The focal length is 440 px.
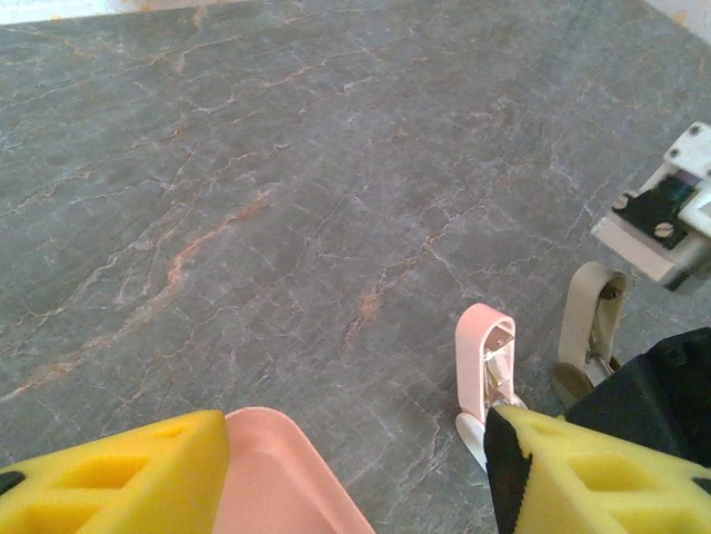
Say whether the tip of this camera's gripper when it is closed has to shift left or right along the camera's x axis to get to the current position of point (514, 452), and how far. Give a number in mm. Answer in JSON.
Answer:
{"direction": "right", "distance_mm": 28}

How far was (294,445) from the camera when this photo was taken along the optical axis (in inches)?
7.22

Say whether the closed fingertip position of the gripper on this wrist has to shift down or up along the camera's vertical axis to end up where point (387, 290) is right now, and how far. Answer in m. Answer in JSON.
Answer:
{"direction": "up", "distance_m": 0.021}

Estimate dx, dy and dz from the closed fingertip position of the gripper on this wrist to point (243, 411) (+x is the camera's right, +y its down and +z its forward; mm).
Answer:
(-43, 21, 77)

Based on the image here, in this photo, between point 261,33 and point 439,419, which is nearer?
point 439,419

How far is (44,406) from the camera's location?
0.663 feet

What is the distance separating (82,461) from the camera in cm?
7.1

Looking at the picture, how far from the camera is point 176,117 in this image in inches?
12.61

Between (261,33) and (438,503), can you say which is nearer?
(438,503)

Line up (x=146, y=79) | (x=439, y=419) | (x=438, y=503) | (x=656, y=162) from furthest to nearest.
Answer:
(x=656, y=162)
(x=146, y=79)
(x=439, y=419)
(x=438, y=503)

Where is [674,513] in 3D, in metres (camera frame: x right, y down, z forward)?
(0.042, 0.032, 0.057)

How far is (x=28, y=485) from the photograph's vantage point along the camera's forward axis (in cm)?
6.3

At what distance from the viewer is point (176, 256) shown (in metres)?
0.256

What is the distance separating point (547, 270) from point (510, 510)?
0.787 feet

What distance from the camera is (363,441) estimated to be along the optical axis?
0.215 m

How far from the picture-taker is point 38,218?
0.842ft

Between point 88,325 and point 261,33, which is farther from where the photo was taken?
point 261,33

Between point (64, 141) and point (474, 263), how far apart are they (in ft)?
0.938

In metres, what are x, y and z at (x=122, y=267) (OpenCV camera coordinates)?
(-0.129, 0.000, 0.247)

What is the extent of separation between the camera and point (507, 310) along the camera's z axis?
269mm

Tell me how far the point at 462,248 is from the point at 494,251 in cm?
2.3

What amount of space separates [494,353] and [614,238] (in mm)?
67

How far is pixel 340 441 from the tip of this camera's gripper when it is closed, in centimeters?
13.0

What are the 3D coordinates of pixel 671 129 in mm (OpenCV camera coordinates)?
(304, -131, 410)

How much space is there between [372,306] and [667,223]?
14.8 centimetres

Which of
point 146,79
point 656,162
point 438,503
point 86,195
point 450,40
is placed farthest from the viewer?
point 450,40

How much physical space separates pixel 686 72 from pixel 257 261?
0.520m
